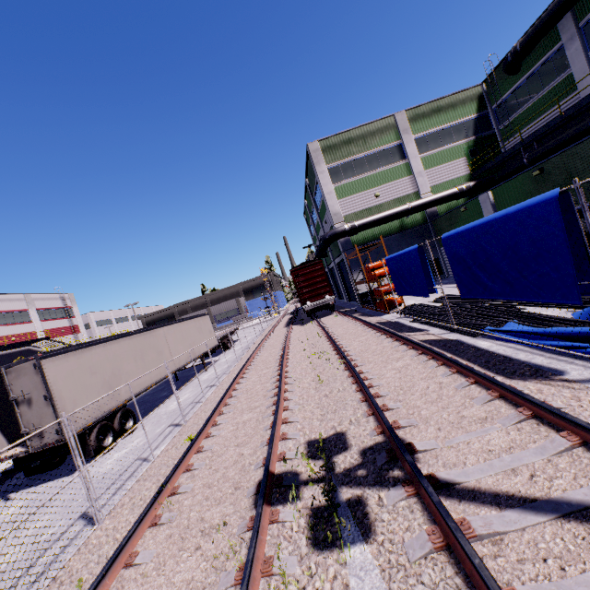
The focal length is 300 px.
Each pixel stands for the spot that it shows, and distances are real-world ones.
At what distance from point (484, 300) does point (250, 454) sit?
11.2m

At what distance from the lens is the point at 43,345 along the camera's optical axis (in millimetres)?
41406

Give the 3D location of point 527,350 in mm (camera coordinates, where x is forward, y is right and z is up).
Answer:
(6766, 5339, -1279)

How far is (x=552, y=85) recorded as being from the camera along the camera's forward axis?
66.4ft

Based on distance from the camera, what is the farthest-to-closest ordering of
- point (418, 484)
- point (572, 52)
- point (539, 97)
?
point (539, 97) > point (572, 52) > point (418, 484)

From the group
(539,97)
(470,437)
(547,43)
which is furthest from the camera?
(539,97)

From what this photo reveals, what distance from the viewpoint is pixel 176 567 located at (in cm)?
374

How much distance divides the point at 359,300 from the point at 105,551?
22973mm

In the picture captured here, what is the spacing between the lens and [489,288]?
288 inches

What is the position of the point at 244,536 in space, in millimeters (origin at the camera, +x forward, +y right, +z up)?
(3844, -655, -3153)

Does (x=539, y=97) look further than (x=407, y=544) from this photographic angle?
Yes

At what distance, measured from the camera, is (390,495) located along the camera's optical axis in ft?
12.4

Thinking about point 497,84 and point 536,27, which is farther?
point 497,84

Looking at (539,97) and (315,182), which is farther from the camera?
(315,182)

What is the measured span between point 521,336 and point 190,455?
8628 millimetres

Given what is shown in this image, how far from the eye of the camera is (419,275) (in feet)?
35.9

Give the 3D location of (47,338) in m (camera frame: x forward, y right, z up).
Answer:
(39.62, -33.25, -5.88)

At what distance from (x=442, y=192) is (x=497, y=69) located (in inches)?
413

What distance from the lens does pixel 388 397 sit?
6.39 m

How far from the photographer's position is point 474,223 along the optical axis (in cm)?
711

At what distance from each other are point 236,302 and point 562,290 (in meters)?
75.0

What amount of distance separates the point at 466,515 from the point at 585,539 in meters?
0.95

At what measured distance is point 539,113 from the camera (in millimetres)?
21766
